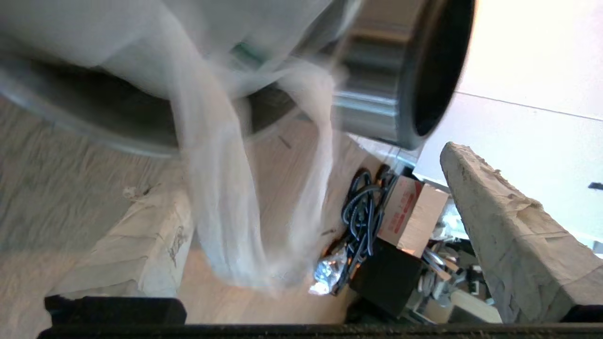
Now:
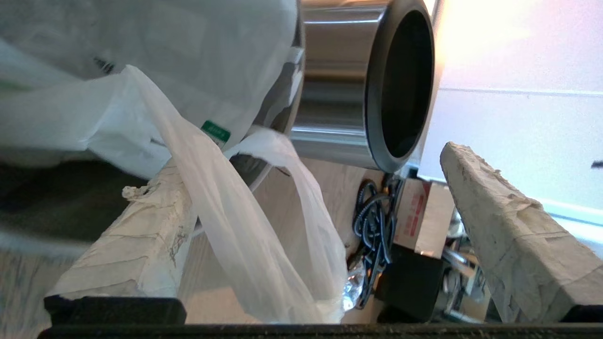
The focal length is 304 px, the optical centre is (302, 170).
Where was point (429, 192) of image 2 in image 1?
[420, 192]
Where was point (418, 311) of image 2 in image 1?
[389, 306]
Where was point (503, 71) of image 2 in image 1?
[516, 83]
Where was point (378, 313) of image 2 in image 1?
[349, 303]
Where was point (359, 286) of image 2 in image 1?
[338, 273]
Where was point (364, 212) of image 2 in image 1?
[355, 200]
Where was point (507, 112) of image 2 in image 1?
[512, 124]
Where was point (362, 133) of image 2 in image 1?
[392, 102]
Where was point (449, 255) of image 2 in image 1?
[429, 256]
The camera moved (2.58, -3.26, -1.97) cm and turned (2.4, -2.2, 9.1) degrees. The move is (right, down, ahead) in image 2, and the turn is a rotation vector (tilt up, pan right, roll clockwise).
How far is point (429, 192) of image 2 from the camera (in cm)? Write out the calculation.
In image 1: (420, 192)
Lens distortion: small
Corrected for the turn = (420, 192) rotated by (-2.4, 2.2, -9.1) degrees = (437, 185)
Parallax in x = 437 − 429 = 8 px, too small to triangulate
Estimated depth ≈ 129.8 cm
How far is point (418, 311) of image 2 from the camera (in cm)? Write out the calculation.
In image 1: (389, 306)
Lens distortion: small
Corrected for the turn = (389, 306) rotated by (-2.4, 2.2, -9.1) degrees = (426, 306)
Parallax in x = 426 − 418 = 8 px, too small to triangulate
Estimated depth ≈ 129.3 cm
